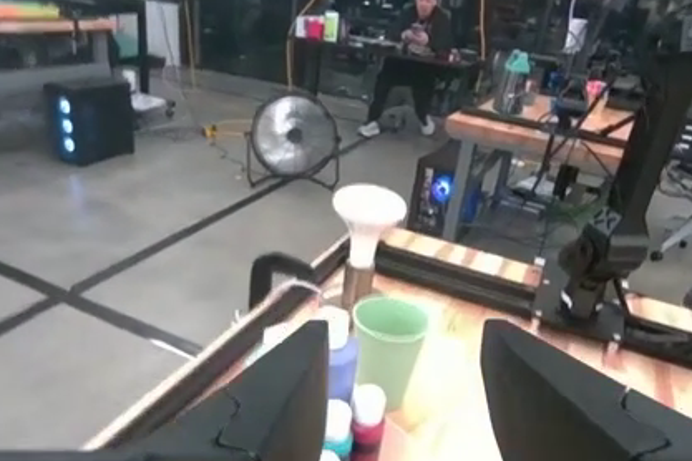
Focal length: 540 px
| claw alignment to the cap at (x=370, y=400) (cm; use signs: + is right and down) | (-0.6, 21.7) |
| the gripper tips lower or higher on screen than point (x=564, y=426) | higher |
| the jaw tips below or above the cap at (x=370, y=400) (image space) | above |
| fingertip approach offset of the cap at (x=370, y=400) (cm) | 28.3 |
